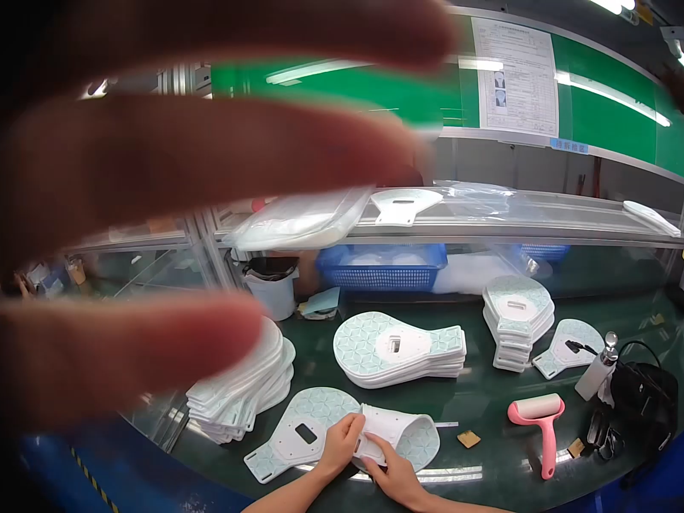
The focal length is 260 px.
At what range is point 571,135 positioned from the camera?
1.283 feet

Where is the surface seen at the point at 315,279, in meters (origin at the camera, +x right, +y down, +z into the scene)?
(-0.085, 0.072, 0.838)

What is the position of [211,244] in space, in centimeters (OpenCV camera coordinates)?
(-33.3, -3.2, 60.8)

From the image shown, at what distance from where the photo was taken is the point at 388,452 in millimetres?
311

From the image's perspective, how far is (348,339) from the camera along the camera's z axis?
0.526 meters

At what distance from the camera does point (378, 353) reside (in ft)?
1.607

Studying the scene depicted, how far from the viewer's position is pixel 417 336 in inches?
19.97

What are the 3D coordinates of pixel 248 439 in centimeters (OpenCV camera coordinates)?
(-19.6, 35.8, 40.3)

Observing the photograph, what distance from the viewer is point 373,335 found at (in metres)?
0.534

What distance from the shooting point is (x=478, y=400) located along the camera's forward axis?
0.448m

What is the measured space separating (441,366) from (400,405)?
0.124m

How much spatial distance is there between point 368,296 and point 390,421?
0.439 metres

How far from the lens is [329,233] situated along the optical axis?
450 millimetres

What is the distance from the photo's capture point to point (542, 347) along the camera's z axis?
0.474 meters
